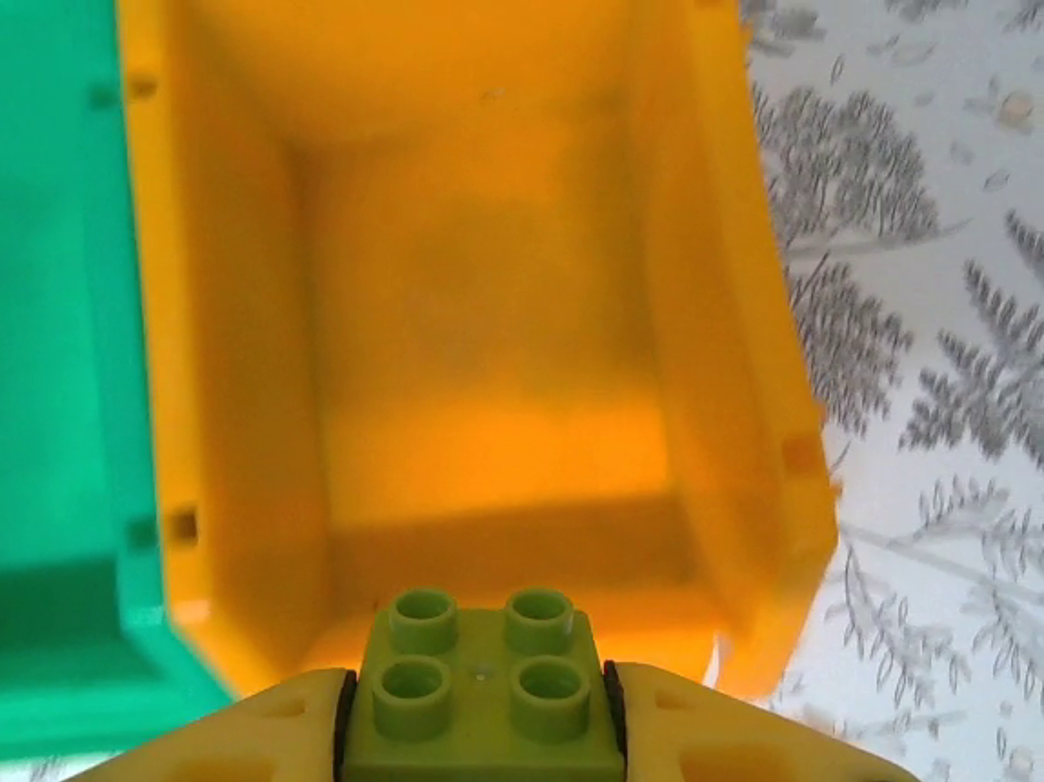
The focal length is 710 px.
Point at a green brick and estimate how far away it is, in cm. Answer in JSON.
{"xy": [484, 762], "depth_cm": 7.3}
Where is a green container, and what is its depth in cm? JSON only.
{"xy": [44, 395], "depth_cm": 22.1}
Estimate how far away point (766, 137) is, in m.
0.20
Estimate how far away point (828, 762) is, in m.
0.07
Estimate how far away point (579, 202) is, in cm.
20.7
